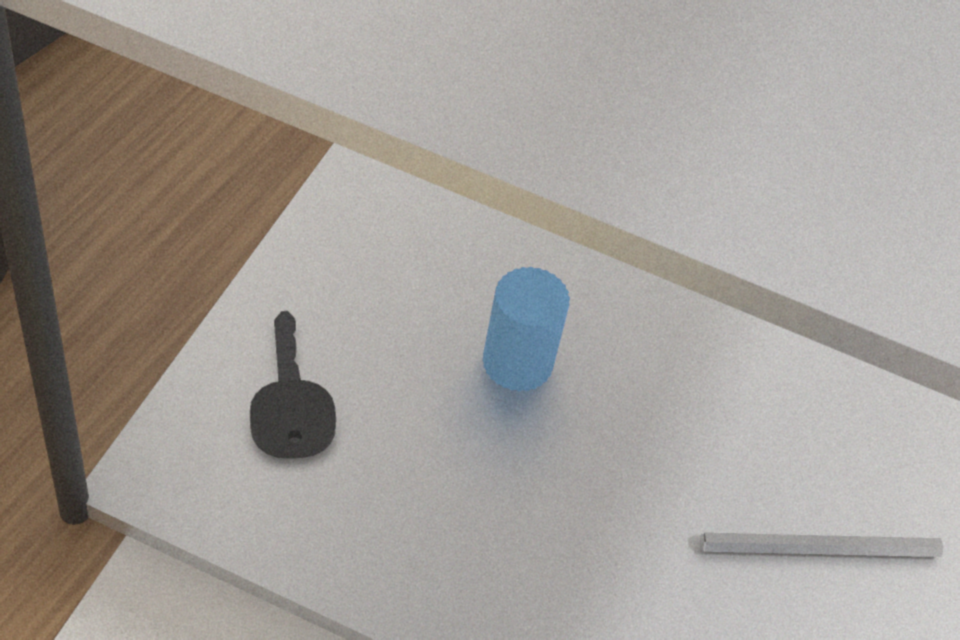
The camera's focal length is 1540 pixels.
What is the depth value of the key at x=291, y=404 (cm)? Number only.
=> 42.3
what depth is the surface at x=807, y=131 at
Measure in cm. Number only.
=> 26.0
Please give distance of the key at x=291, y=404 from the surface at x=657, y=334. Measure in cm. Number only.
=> 11.1
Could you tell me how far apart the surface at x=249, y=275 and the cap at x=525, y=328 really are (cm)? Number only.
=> 9.0
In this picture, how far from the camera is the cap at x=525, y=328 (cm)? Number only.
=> 41.5
